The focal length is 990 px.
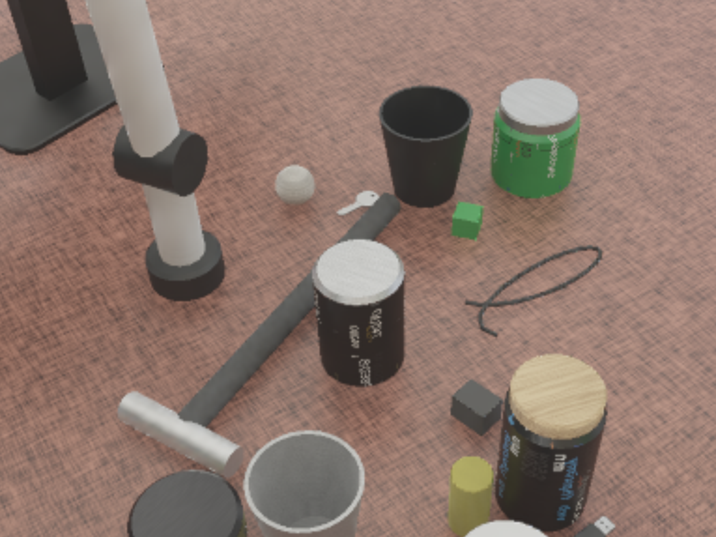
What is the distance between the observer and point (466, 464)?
0.71 metres

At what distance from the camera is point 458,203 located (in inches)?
38.50

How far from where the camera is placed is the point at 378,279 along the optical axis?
786 millimetres

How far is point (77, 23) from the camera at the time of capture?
129.1 centimetres

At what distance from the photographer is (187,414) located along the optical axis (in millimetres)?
803

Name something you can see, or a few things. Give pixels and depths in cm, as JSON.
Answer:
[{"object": "can", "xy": [359, 311], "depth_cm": 77.8}]

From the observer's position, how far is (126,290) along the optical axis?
3.093 ft

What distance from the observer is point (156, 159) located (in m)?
0.82

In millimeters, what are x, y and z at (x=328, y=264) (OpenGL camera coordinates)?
(-24, 2, -800)

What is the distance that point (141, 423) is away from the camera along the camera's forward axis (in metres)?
0.81
